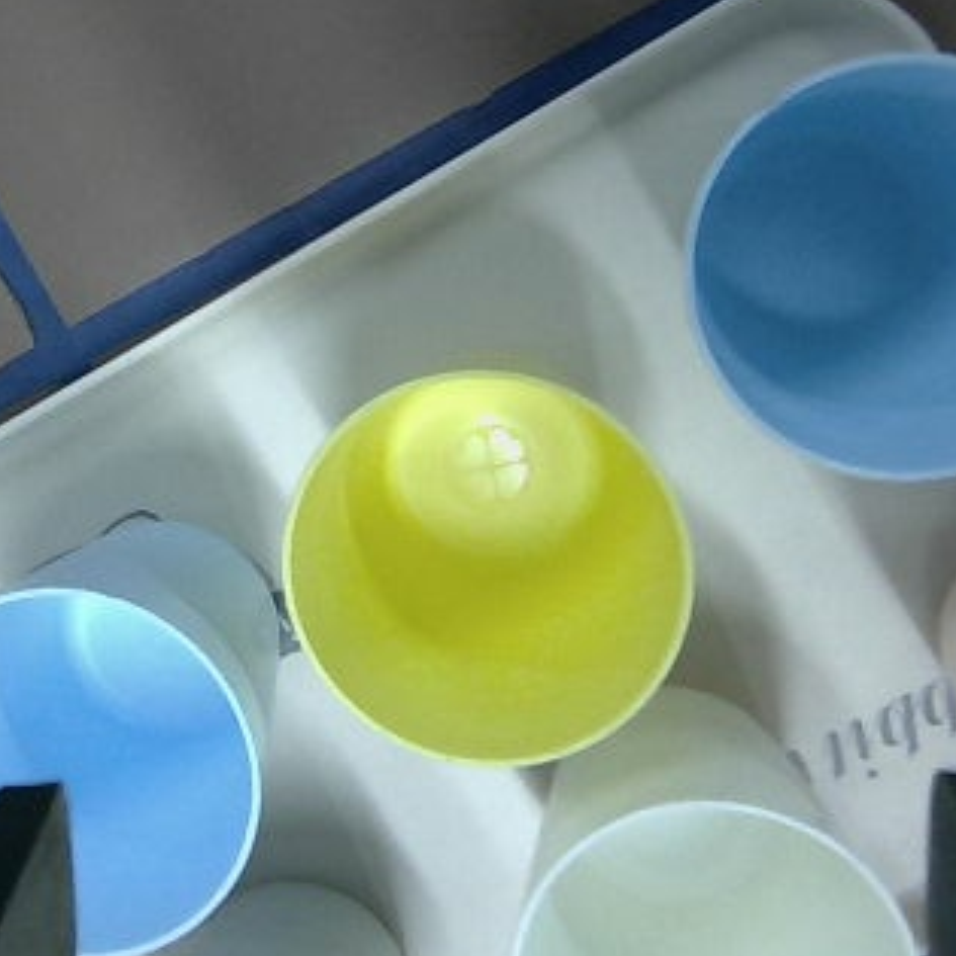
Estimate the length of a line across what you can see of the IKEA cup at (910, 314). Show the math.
Real size ≈ 7.5 cm
Opposite edges: (910, 56), (910, 478)
Size in the image = 478 − 56 = 422 px
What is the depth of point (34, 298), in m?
0.351
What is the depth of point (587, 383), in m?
0.337
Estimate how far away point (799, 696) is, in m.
0.339
